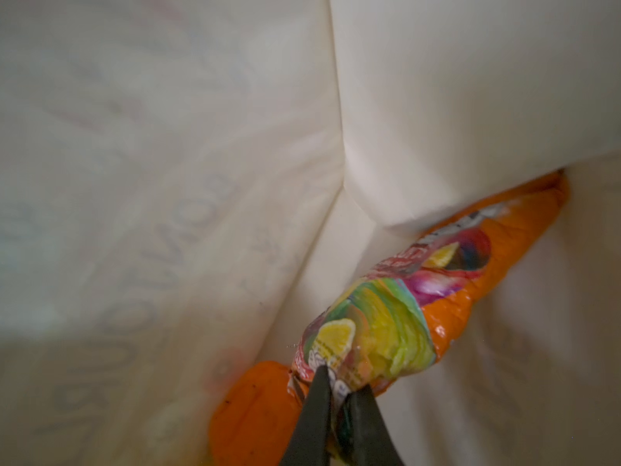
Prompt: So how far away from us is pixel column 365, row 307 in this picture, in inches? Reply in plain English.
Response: The distance between the lens and pixel column 365, row 307 is 3.5 in.

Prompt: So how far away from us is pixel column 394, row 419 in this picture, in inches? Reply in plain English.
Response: The distance between the lens and pixel column 394, row 419 is 6.8 in.

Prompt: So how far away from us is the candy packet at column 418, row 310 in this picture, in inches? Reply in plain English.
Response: The distance between the lens and the candy packet at column 418, row 310 is 3.5 in.

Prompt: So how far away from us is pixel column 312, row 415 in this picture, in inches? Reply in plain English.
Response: The distance between the lens and pixel column 312, row 415 is 2.7 in.

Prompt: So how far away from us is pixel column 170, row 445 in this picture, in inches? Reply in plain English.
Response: The distance between the lens and pixel column 170, row 445 is 7.0 in.

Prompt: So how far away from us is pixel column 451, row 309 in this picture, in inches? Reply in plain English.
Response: The distance between the lens and pixel column 451, row 309 is 3.6 in.

